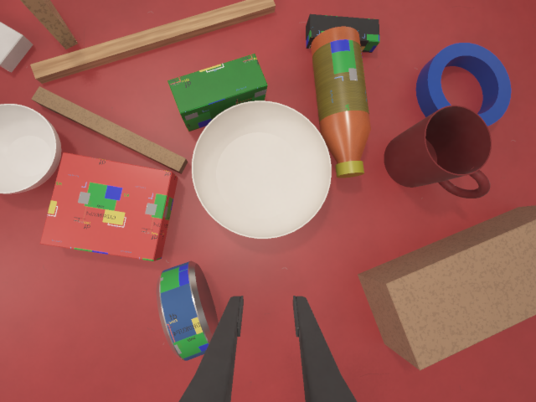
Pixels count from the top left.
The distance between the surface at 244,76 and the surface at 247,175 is 10.4 cm.
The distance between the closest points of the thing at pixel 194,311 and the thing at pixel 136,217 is 1.5 cm.
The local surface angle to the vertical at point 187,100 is 90 degrees.
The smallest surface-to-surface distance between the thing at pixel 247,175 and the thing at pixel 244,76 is 0.5 cm.
